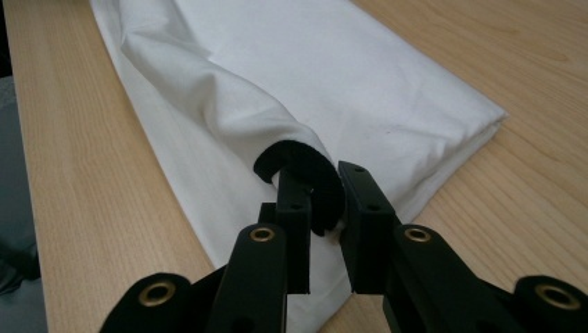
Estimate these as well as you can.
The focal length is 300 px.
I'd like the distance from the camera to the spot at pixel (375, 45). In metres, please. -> about 0.212 metres
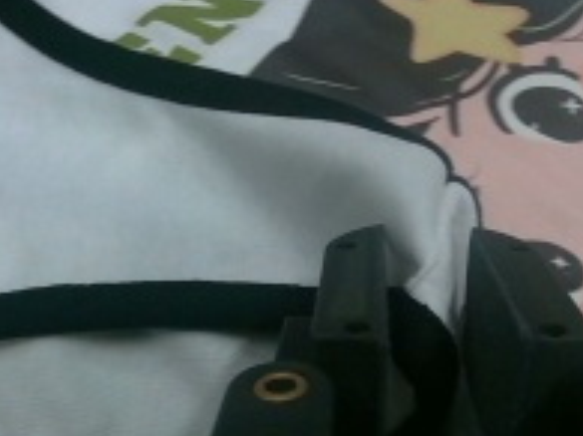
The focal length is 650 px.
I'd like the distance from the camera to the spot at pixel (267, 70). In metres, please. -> about 0.153 metres
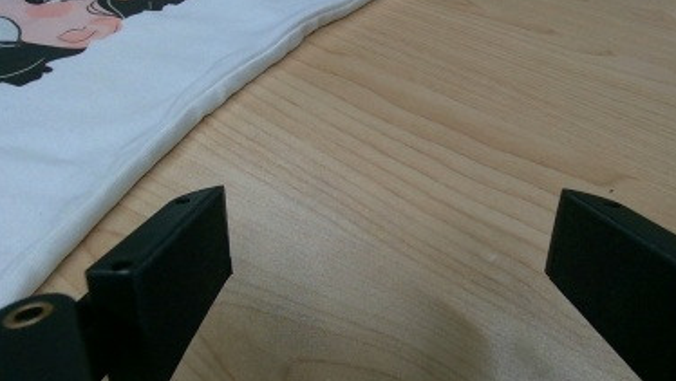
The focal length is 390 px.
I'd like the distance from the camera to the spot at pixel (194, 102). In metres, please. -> about 0.153 metres
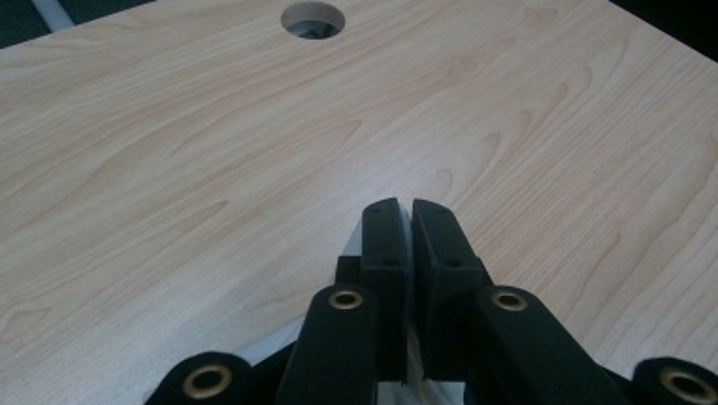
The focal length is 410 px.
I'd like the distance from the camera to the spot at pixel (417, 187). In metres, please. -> about 0.240 metres
